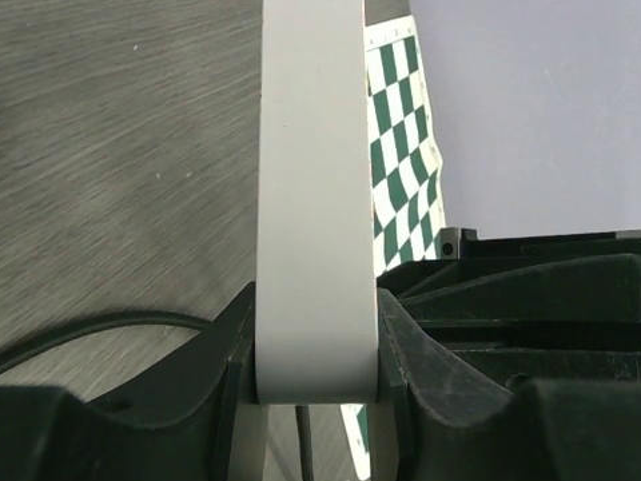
**i need the depth for the switch at x=314, y=156**
About 11.9 cm

**Which one is closer up, pixel x=191, y=286 or pixel x=233, y=305?**
Pixel x=233, y=305

**which of pixel x=473, y=309 and pixel x=319, y=325 does the camera see from farther away**
Pixel x=473, y=309

**For this image, determine the depth of pixel x=211, y=222.**
About 31.1 cm

**Let me check the distance from pixel x=437, y=330 to the switch at x=314, y=156.**
About 11.7 cm

